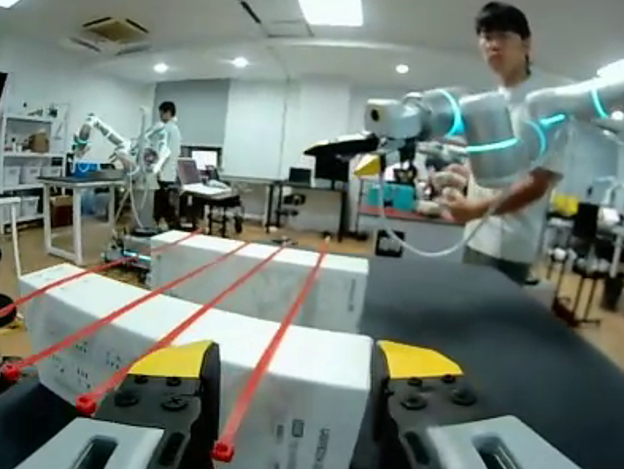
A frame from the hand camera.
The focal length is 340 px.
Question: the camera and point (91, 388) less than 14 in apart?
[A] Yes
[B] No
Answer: A

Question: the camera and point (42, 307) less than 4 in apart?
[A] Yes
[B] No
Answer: B

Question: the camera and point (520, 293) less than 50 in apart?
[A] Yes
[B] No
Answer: A

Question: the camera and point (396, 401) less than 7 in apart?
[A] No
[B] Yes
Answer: B

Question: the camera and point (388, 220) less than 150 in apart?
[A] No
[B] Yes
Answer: B

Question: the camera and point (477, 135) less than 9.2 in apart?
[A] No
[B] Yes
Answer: A

